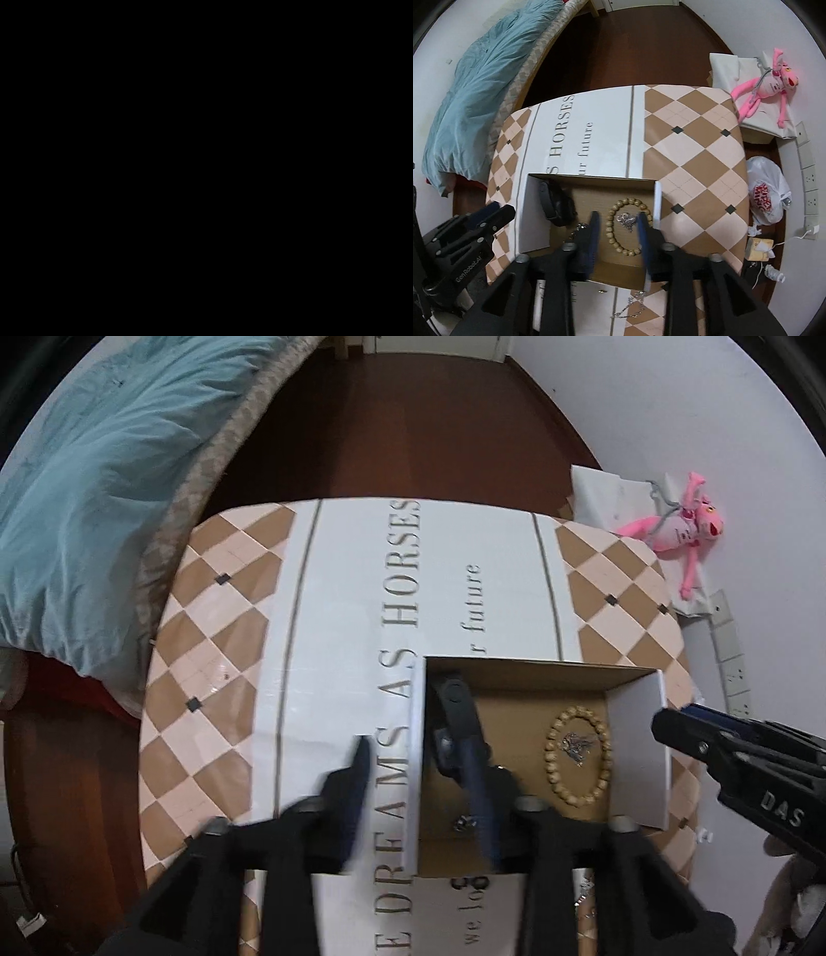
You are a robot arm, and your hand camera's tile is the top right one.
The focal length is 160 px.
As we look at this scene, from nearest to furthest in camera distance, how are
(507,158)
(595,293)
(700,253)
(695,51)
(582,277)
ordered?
(582,277) → (700,253) → (595,293) → (507,158) → (695,51)

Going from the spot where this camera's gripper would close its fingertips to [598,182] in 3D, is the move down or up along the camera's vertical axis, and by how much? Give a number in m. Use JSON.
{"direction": "up", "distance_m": 0.028}

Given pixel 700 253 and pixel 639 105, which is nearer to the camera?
pixel 700 253

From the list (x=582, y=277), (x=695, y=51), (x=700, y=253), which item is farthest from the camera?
(x=695, y=51)

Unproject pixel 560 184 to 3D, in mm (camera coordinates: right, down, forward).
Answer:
(-94, 14, 251)

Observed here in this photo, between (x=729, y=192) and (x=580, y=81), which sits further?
(x=580, y=81)

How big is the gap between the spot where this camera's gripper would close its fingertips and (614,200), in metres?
0.104

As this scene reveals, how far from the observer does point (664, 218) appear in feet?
0.696

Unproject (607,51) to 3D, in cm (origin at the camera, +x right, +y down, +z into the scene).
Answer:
(-8.0, -95.6, 94.7)

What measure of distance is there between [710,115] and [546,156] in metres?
0.308

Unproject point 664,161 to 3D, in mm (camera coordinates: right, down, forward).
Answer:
(68, -21, 229)

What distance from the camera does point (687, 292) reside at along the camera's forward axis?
4.7 centimetres

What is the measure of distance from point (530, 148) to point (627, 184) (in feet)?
0.798

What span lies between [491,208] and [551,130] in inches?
7.73

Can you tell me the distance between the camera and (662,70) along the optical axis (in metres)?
0.787

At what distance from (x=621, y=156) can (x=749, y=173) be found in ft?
1.891

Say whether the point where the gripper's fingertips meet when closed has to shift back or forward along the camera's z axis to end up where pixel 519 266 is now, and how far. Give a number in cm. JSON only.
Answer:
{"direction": "back", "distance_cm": 7.0}

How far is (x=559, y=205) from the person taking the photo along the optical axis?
21.6 centimetres

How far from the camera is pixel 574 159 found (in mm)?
268

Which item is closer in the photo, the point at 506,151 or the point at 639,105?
the point at 639,105

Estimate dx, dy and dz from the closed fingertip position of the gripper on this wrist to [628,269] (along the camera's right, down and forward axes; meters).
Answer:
(0.013, 0.093, 0.063)

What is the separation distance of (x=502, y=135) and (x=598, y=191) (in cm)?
34.3

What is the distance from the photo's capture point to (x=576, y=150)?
0.889ft

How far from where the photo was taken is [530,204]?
0.206 meters

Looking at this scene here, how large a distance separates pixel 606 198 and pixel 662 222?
0.293ft

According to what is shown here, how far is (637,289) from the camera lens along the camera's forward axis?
13.4 cm

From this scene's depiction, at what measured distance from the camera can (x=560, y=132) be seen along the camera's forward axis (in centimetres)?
29.0
